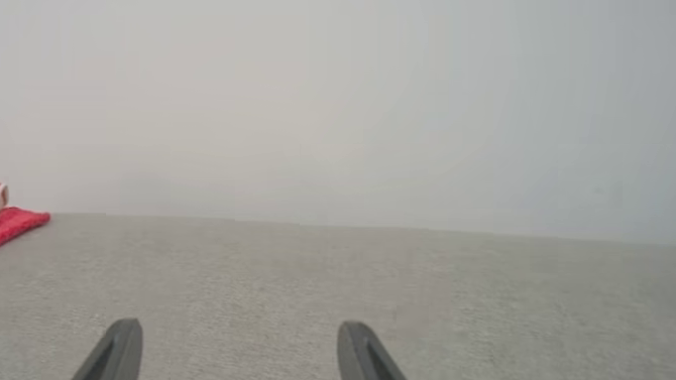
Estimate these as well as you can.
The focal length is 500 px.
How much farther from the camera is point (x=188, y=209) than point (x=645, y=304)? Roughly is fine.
34 centimeters.
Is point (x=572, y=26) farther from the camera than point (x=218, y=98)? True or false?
False.
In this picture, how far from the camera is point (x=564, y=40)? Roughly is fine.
51 centimeters.
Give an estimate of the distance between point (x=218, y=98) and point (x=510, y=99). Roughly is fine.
31 centimeters.
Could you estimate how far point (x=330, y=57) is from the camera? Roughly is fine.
55 centimeters.
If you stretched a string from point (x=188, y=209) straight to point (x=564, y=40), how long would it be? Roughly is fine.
45 centimeters.
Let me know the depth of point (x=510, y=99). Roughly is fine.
54 centimeters.
